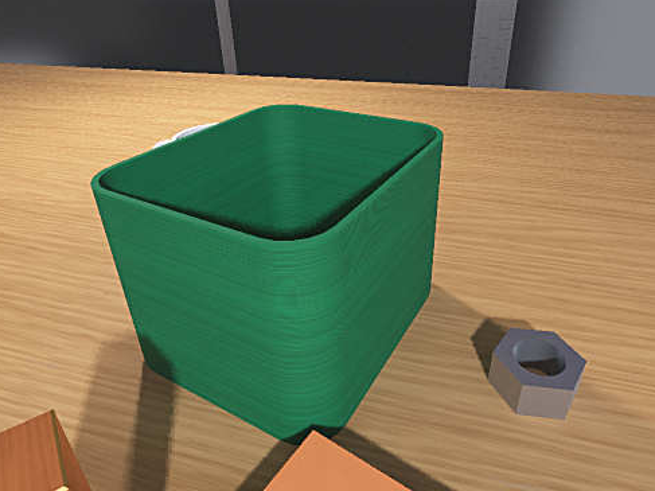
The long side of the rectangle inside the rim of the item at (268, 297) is 14.6 centimetres.
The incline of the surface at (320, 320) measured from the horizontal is 90°.
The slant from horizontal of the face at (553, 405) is 90°.
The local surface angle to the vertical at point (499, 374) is 0°.
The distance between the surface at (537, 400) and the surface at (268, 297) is 13.8 centimetres.
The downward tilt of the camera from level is 33°.
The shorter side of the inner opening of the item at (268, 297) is 12.4 centimetres.
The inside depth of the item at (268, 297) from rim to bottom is 10.5 centimetres.
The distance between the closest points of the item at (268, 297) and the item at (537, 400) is 5.2 centimetres.
